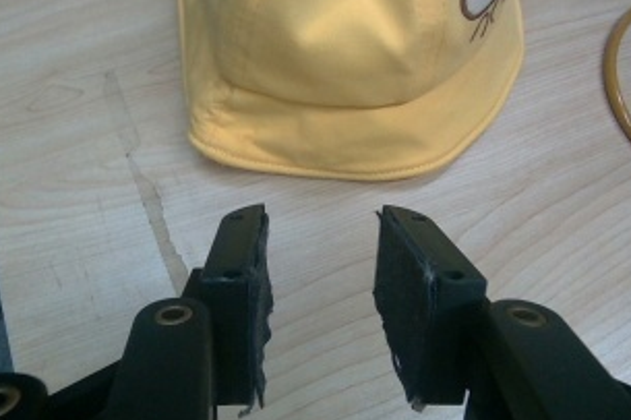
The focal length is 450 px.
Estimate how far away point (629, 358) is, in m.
0.198
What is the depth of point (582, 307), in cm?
20.6
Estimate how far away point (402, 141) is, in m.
0.214
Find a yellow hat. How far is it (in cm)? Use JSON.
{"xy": [350, 75], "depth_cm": 18.1}
